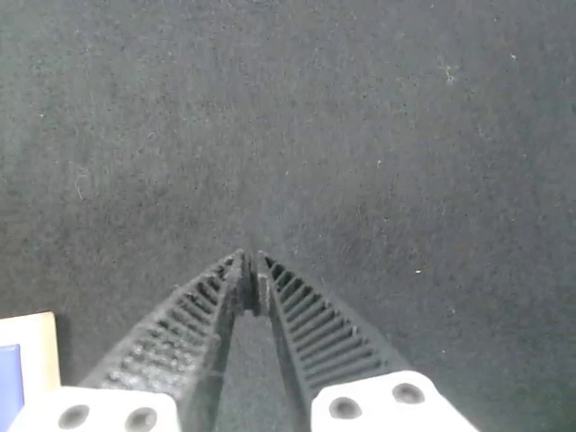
Query: Work out how far the point at (435, 121) is from the camera's viewpoint.
a) 3.2 inches
b) 6.7 inches
c) 14.1 inches
Result: b
Query: what is distance of the point at (476, 108) to the camera
a) 4.3 inches
b) 2.8 inches
c) 10.3 inches
d) 6.6 inches
Result: d
Query: Along the viewing direction, how far away is the point at (148, 22)?
a) 73.0 inches
b) 15.7 inches
c) 7.3 inches
d) 33.8 inches
Result: c
Query: quick q: the point at (267, 371) under 10 inches from the cam?
a) Yes
b) No
Result: a
Query: How far into the scene is the point at (139, 211), counting from the camera?
a) 6.8 inches
b) 4.2 inches
Result: a
Query: how far between the point at (92, 288) and the point at (476, 108)
a) 10.4 inches
b) 6.9 inches
c) 24.0 inches
d) 15.8 inches
Result: b
Query: What distance separates the point at (267, 371) from the point at (435, 121)?
a) 1.0 inches
b) 10.4 inches
c) 4.8 inches
d) 2.2 inches
Result: c
Query: What is the distance between the camera and the point at (331, 211)?
a) 9.6 inches
b) 6.6 inches
c) 3.1 inches
d) 4.5 inches
Result: b
